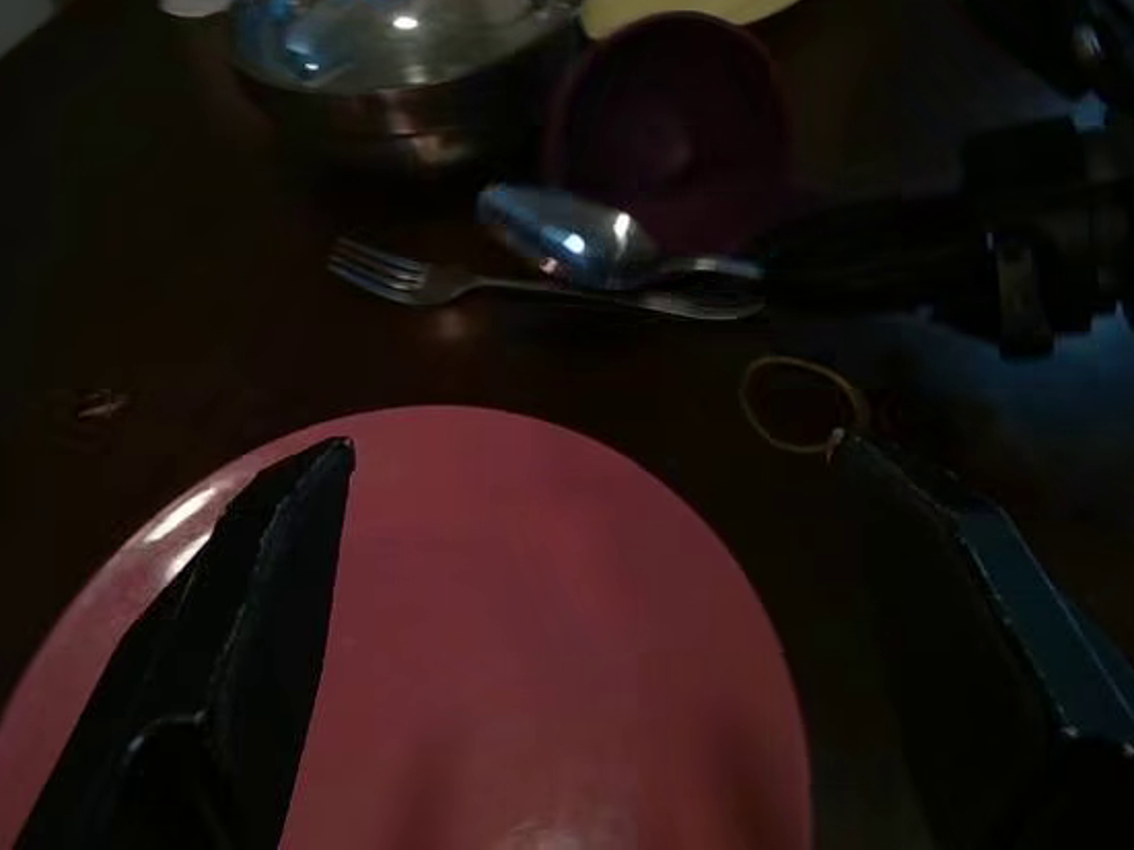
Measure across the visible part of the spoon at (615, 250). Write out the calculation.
Physical span ~ 2.6 cm
Edge pixels: (602, 289), (627, 215)
Span in the image = sqrt((627 - 602)**2 + (289 - 215)**2) = 78 px
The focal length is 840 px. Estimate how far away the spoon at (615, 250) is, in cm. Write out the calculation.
Depth = focal length * physical span / span in the image = 840 * 2.6 / 78 = 28.0 cm
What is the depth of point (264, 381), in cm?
32.1
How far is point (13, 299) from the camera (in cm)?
37.5
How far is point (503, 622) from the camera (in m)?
0.241
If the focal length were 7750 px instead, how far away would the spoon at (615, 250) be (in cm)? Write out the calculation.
Depth = focal length * physical span / span in the image = 7750 * 2.6 / 78 = 258.3 cm
